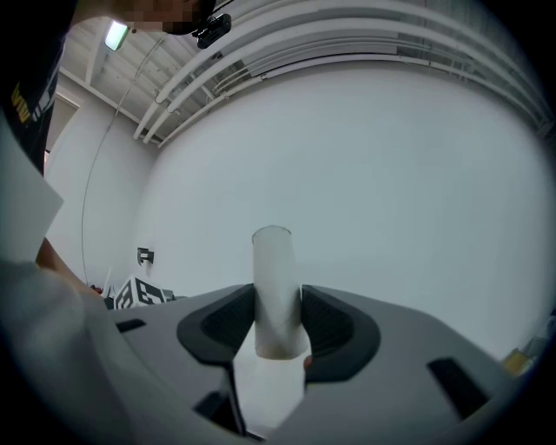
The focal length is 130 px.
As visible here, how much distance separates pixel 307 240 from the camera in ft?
1.272

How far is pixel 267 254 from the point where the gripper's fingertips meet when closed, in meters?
0.024

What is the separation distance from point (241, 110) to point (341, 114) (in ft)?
2.298

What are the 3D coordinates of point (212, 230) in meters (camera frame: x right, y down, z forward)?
(-0.299, 0.049, 0.550)

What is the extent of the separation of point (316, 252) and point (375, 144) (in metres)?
0.439

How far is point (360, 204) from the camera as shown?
0.352 meters

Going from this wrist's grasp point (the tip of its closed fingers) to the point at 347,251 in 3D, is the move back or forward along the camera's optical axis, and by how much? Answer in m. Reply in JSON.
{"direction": "forward", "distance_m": 0.232}

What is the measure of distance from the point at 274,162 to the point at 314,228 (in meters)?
0.315

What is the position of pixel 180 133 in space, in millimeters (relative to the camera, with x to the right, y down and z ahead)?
(-1241, -1088, 1232)

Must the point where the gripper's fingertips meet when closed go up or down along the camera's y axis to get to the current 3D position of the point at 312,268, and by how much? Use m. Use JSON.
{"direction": "down", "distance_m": 0.090}

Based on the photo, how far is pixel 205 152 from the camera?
76.9 centimetres

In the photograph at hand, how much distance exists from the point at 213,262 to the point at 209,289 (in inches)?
4.74

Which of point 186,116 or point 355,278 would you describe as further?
point 186,116

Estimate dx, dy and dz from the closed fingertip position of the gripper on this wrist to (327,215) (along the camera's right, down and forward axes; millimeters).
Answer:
(156, -65, 276)

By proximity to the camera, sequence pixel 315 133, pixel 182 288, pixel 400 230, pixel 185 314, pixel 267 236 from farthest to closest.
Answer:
pixel 182 288 → pixel 315 133 → pixel 400 230 → pixel 267 236 → pixel 185 314

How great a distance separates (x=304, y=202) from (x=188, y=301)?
15.72 inches

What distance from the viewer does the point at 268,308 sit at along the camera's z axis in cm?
9.7

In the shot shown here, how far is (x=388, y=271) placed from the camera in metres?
0.280

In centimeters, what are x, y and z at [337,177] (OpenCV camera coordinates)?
(19.3, -13.9, 39.9)

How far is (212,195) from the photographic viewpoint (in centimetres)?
61.0

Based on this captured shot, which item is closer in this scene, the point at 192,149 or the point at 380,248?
the point at 380,248

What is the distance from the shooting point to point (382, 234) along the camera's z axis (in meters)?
0.310

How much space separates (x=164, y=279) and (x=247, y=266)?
679 mm

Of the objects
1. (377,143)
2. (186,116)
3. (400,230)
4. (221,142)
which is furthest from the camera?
(186,116)

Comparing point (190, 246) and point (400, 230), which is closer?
point (400, 230)

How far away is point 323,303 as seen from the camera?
7.5 centimetres

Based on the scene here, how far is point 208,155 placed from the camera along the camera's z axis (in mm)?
739
